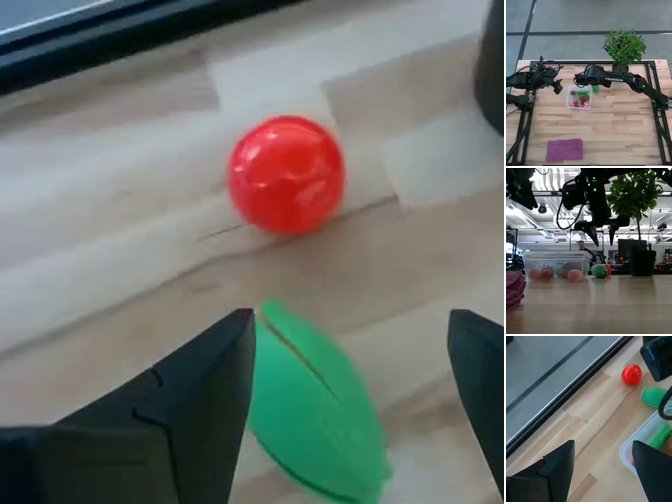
**Find the gripper displacement, left-right and up-down in the camera view, that aligns it with the green produce at x=322, y=410. Give it in mm. Answer in a sentence.**
The alignment correction needed for the green produce at x=322, y=410 in the gripper's own frame is 10 mm to the left and 62 mm down.

**how far forward must the claw go to be level with the green produce at x=322, y=410
Give it in mm. Answer in a sentence.**
Only counting the approach direction, the green produce at x=322, y=410 is forward of the fingertip plane by 43 mm.

